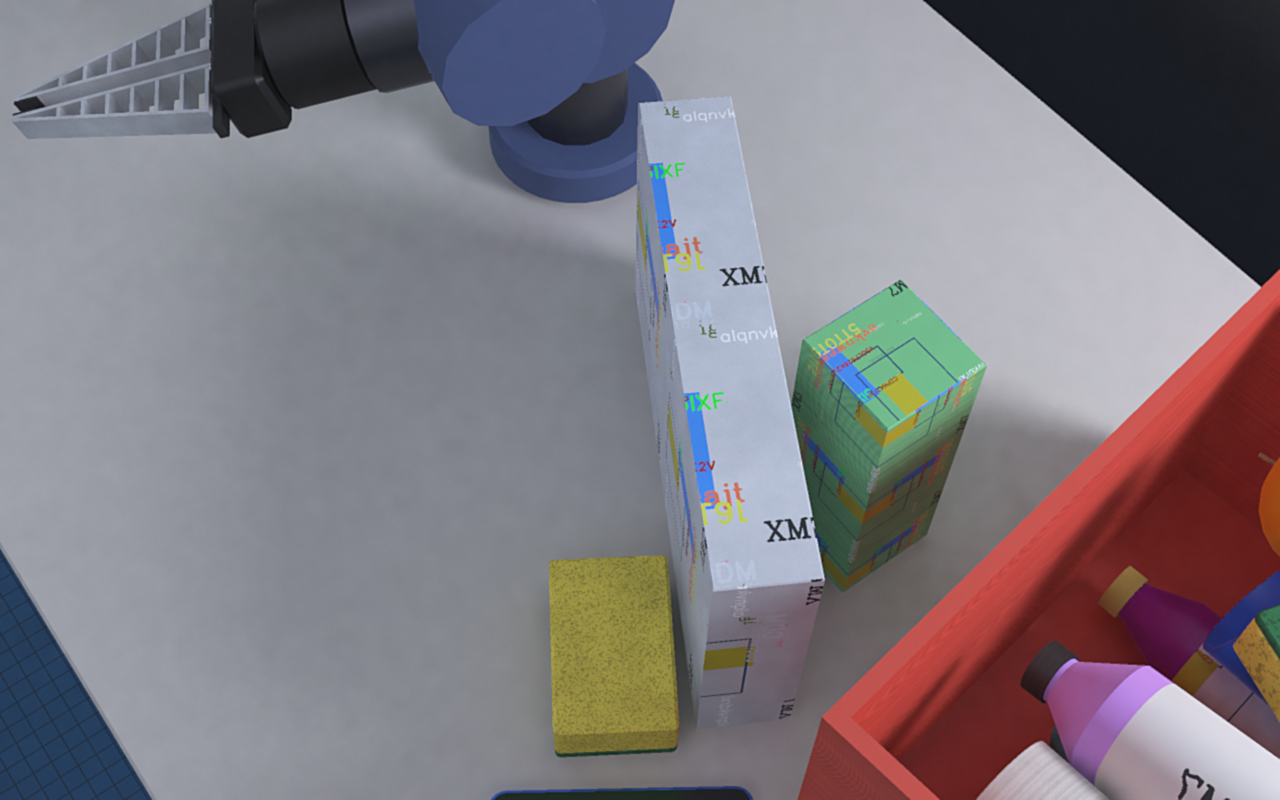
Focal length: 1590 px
In the real scene, the spot at (886, 241) and the box seen at (879, 427) are separated by 33.5 centimeters, point to point.
The camera sees the bottle seen at (1183, 656) at a depth of 91.4 centimeters.
Between the spot at (153, 378) and the spot at (1224, 373), the one that lies farther from the camera is the spot at (153, 378).
The distance of the bottle seen at (1183, 656) from the spot at (1224, 373) is about 16.6 centimeters.
